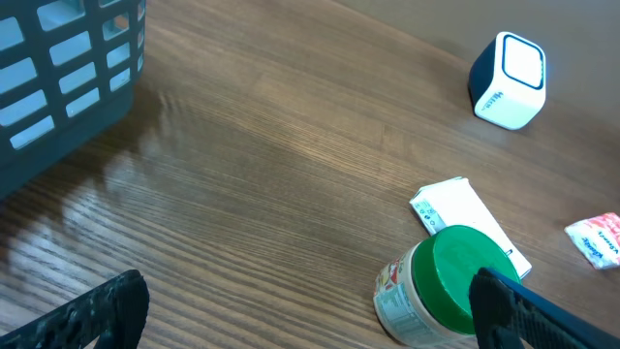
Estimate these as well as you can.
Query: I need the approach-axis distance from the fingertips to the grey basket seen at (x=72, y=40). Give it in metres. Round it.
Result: about 0.12 m
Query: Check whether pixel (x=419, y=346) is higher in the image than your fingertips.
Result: no
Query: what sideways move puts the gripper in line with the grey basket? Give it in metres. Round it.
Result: left: 0.13 m
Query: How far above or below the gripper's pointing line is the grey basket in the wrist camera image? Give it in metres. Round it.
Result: up: 0.06 m
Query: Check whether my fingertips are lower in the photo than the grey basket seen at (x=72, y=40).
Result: yes
